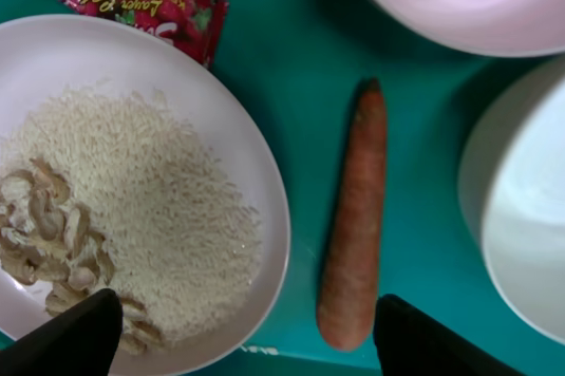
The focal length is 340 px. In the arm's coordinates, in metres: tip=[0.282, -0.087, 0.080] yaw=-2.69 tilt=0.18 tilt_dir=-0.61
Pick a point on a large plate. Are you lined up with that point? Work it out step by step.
Large plate: pixel (44, 53)
Where the gripper would land: (261, 211)
Offset right in the image ≈ -0.096 m
Offset up in the image ≈ 0.071 m
Image right, in the arm's axes = (cos(yaw), sin(yaw)) = (cos(-2.69), sin(-2.69)) = (-0.900, -0.436)
Image up, in the arm's axes = (-sin(yaw), cos(yaw)) = (0.436, -0.900)
Move = offset right × image right + offset up × image up = -0.096 × (-0.900, -0.436) + 0.071 × (0.436, -0.900) = (0.117, -0.022) m
New position = tip + move = (0.282, -0.087) + (0.117, -0.022) = (0.399, -0.109) m
Length of the move = √(0.117² + (-0.022)²) = 0.119 m
Lined up (within 0.02 m)? 0.119 ≥ 0.02, so no
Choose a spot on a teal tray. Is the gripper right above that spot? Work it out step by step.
Teal tray: pixel (307, 43)
Where the gripper would land: (261, 211)
Offset right in the image ≈ 0.018 m
Offset up in the image ≈ 0.076 m
Image right, in the arm's axes = (cos(yaw), sin(yaw)) = (cos(-2.69), sin(-2.69)) = (-0.900, -0.436)
Image up, in the arm's axes = (-sin(yaw), cos(yaw)) = (0.436, -0.900)
Move = offset right × image right + offset up × image up = 0.018 × (-0.900, -0.436) + 0.076 × (0.436, -0.900) = (0.017, -0.076) m
New position = tip + move = (0.282, -0.087) + (0.017, -0.076) = (0.299, -0.163) m
Length of the move = √(0.017² + (-0.076)²) = 0.078 m
Lined up (within 0.02 m)? 0.078 ≥ 0.02, so no
